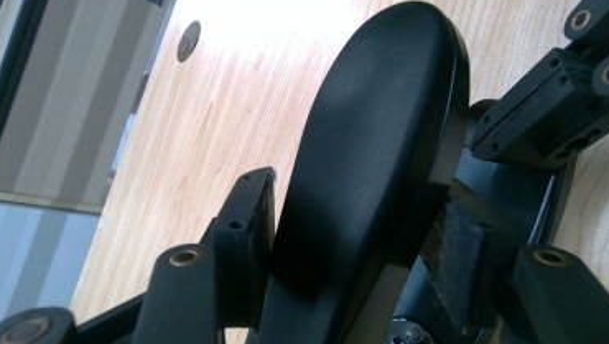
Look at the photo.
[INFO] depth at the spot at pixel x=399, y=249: 2.8 inches
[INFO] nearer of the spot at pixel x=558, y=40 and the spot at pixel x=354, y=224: the spot at pixel x=354, y=224
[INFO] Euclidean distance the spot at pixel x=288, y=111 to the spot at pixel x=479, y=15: 5.1 inches
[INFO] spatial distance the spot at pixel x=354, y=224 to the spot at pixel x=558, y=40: 5.3 inches
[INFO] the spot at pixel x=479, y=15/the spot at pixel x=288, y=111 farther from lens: the spot at pixel x=288, y=111
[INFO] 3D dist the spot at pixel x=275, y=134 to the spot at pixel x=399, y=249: 7.7 inches
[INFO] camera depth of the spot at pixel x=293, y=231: 3.2 inches
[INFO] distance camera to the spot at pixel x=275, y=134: 10.1 inches
